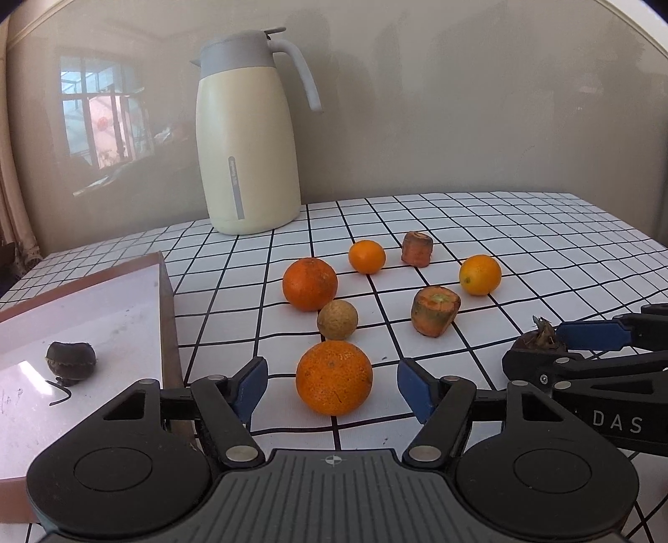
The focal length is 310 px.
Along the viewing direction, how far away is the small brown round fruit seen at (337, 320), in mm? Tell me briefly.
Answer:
Depth: 198 mm.
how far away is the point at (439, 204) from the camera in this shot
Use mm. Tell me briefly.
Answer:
It's roughly 449 mm from the lens.
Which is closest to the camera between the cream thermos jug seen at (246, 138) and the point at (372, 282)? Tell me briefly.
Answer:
Looks like the point at (372, 282).
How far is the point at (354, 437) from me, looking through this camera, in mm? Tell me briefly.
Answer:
146 mm.
